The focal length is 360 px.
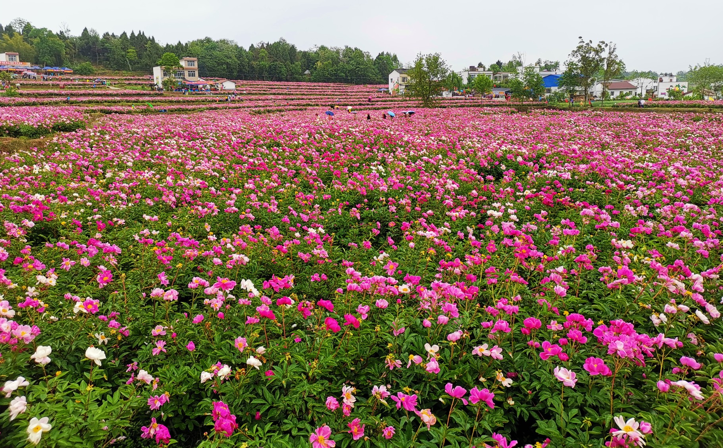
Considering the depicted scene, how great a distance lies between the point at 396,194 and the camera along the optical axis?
20.5 ft

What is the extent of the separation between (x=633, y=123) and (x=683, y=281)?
691 inches

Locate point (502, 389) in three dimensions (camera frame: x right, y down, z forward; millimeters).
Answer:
(900, 1056, 2268)

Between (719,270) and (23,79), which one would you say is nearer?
(719,270)

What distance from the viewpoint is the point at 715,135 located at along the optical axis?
12578mm

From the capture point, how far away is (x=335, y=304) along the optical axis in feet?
9.84

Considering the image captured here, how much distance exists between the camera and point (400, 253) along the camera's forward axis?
4070 mm

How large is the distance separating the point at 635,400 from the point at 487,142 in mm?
10136

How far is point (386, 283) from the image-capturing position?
294cm

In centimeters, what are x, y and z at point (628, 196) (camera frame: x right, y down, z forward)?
(438, -45, 583)

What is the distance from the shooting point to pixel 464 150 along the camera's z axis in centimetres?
1029

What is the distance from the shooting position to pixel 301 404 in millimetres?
2057

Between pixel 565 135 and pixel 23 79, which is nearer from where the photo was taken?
pixel 565 135

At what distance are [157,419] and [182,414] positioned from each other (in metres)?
0.14

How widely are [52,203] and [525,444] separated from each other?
20.5 feet

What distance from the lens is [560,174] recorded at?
689cm

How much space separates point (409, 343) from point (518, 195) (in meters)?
4.59

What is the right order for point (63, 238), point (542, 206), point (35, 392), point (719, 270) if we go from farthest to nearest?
point (542, 206) > point (63, 238) > point (719, 270) > point (35, 392)

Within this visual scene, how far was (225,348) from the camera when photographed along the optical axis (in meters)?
2.43

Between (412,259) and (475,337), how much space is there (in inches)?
56.1

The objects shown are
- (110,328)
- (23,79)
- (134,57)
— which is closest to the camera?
(110,328)

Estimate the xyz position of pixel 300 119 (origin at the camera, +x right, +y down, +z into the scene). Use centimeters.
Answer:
(-303, -522, 1777)

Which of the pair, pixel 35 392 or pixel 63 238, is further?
pixel 63 238
